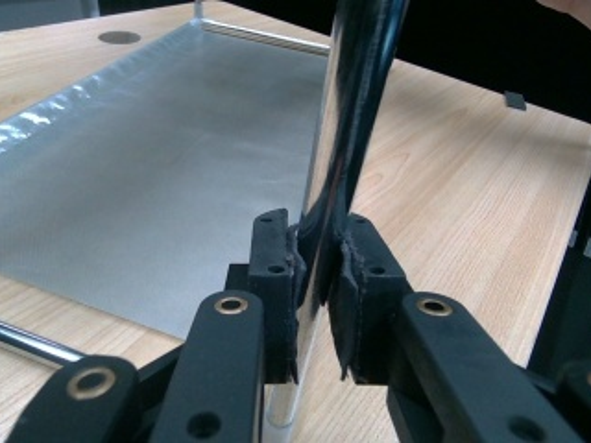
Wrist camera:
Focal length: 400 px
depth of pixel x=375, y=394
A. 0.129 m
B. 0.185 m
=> B
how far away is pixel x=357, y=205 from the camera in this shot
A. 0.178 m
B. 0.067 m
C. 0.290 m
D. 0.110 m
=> C
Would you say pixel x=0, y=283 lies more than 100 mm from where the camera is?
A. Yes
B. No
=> A
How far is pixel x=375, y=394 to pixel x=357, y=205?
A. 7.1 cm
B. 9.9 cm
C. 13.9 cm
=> C
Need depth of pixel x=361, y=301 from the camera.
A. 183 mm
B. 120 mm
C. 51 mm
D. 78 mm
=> D
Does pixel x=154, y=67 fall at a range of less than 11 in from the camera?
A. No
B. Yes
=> A
